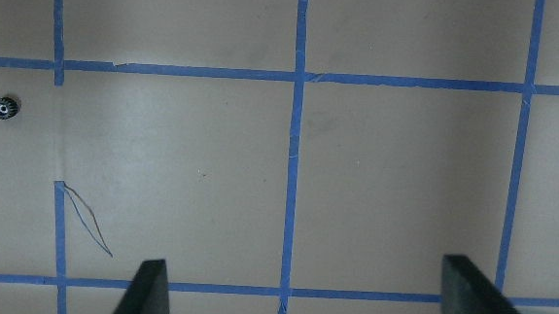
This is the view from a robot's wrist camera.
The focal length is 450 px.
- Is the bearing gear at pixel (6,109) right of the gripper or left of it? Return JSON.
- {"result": "left"}
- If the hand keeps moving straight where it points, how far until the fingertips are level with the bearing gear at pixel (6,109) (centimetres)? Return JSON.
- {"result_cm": 30.5}
